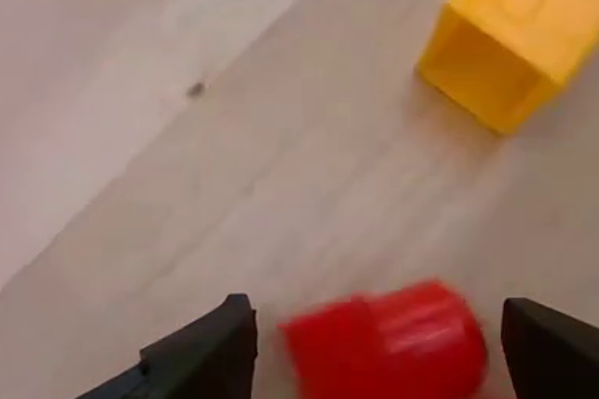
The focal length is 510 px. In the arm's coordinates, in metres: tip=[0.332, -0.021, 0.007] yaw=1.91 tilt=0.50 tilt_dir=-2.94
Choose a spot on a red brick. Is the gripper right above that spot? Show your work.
Red brick: at (401, 382)
Going straight down, the gripper lands at: (375, 326)
Error right in the image ≈ 0.005 m
Error up in the image ≈ -0.011 m
Image right, in the arm's axes = (cos(yaw), sin(yaw)) = (cos(1.91), sin(1.91)) = (-0.333, 0.943)
Image up, in the arm's axes = (-sin(yaw), cos(yaw)) = (-0.943, -0.333)
Move = error right × image right + error up × image up = 0.005 × (-0.333, 0.943) + (-0.011) × (-0.943, -0.333) = (0.009, 0.008) m
New position = tip + move = (0.332, -0.021) + (0.009, 0.008) = (0.341, -0.013) m
Distance to move = √(0.009² + 0.008²) = 0.012 m
Lined up (within 0.02 m)? 0.012 < 0.02, so yes
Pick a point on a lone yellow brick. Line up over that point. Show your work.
Lone yellow brick: at (532, 28)
Going straight down, the gripper lands at: (375, 326)
Error right in the image ≈ 0.031 m
Error up in the image ≈ 0.061 m
Image right, in the arm's axes = (cos(yaw), sin(yaw)) = (cos(1.91), sin(1.91)) = (-0.333, 0.943)
Image up, in the arm's axes = (-sin(yaw), cos(yaw)) = (-0.943, -0.333)
Move = error right × image right + error up × image up = 0.031 × (-0.333, 0.943) + 0.061 × (-0.943, -0.333) = (-0.068, 0.009) m
New position = tip + move = (0.332, -0.021) + (-0.068, 0.009) = (0.264, -0.012) m
Distance to move = √((-0.068)² + 0.009²) = 0.069 m
Lined up before moving (within 0.02 m)? 0.069 ≥ 0.02, so no
